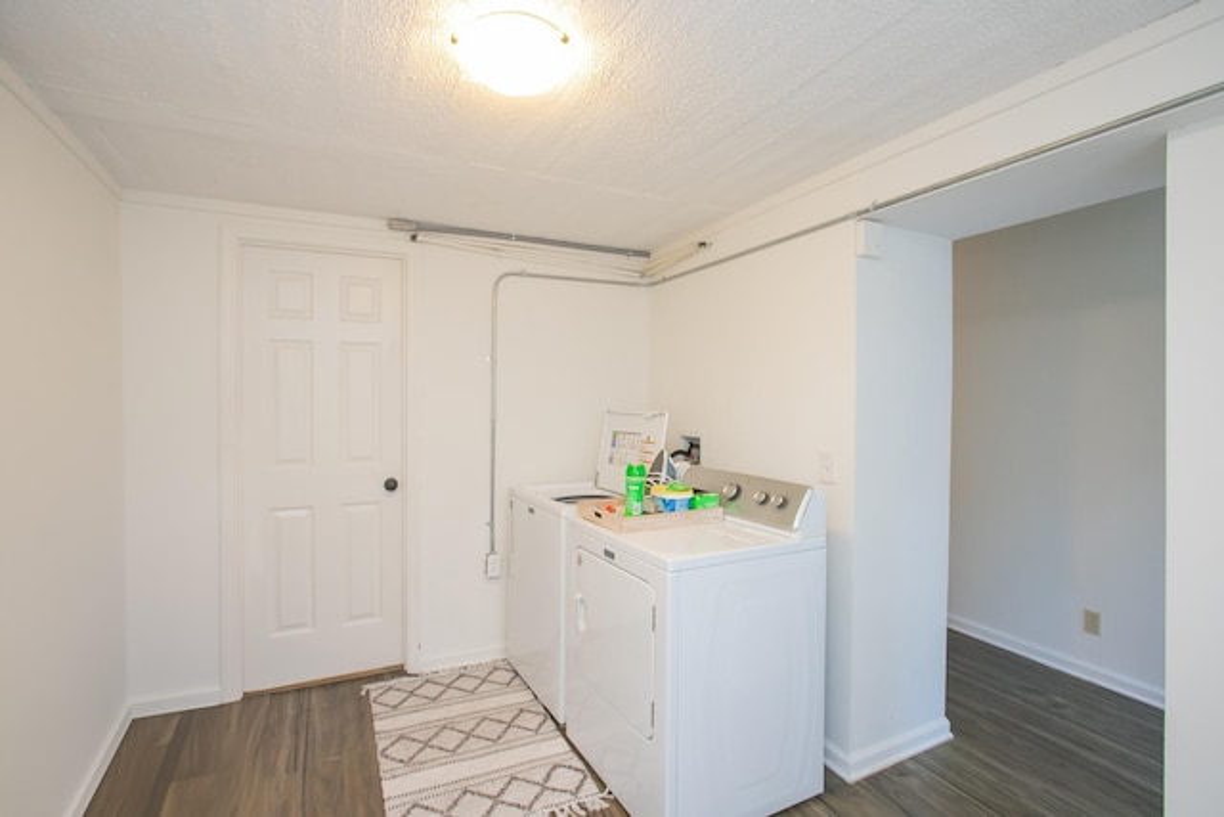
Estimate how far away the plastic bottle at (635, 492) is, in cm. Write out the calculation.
Edge pixels: (637, 463), (634, 516)
True span: about 19.1 cm
Span in pixels = sqrt((637 - 634)^2 + (516 - 463)^2) = 53 px
Focal length: about 590 px
Depth = focal length * true span / span in pixels = 590 * 19.1 / 53 = 212.6 cm
